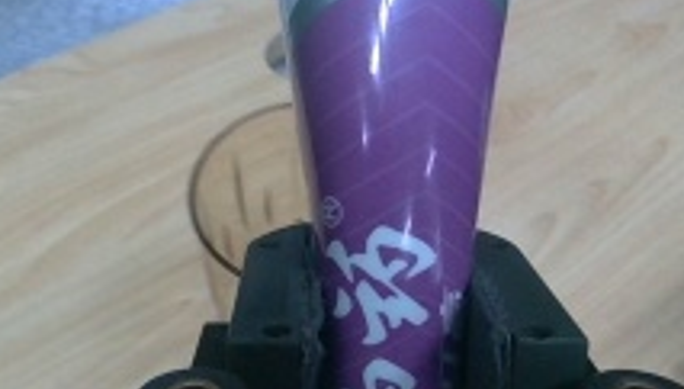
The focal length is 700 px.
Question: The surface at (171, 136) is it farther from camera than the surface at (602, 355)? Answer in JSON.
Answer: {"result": true}

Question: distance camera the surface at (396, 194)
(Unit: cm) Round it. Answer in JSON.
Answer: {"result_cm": 8}

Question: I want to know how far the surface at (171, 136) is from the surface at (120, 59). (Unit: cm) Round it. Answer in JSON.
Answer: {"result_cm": 7}

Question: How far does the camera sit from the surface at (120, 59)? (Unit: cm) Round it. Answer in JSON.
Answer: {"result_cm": 40}

